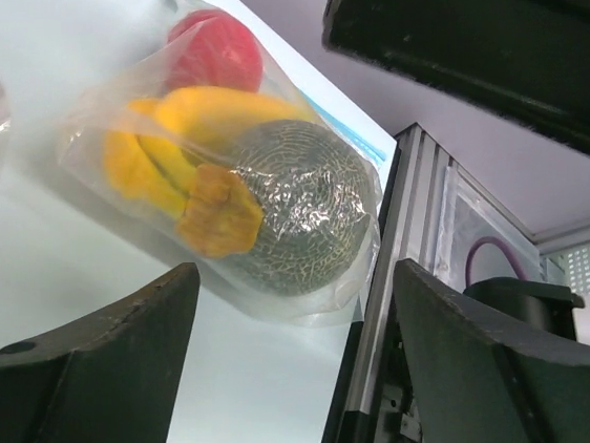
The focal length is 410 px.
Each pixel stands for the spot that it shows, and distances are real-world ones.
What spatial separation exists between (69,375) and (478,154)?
0.592m

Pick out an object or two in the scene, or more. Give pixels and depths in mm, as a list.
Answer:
- red round fruit (217, 47): 285 mm
- netted melon (301, 205): 237 mm
- yellow banana (223, 110): 264 mm
- metal frame rail (415, 205): 489 mm

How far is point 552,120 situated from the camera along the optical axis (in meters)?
0.099

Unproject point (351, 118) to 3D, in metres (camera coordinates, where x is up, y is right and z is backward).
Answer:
(0.120, 0.066, -0.478)

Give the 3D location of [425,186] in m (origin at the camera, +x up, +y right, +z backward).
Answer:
(0.044, 0.165, -0.516)

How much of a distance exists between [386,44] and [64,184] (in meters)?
0.241

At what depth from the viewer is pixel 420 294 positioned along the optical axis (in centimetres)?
11.8

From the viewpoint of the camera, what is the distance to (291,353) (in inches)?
12.81

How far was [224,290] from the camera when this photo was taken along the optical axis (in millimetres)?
309

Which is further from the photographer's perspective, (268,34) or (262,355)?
(268,34)

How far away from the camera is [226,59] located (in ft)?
0.942

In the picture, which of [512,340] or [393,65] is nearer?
[512,340]

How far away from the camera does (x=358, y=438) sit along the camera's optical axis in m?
0.327

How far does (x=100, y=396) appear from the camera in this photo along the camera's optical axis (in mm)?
78

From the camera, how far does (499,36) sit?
0.299 feet

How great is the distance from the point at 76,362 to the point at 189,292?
6.9 cm

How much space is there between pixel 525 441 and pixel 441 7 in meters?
0.087

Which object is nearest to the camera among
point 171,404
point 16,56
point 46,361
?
point 46,361
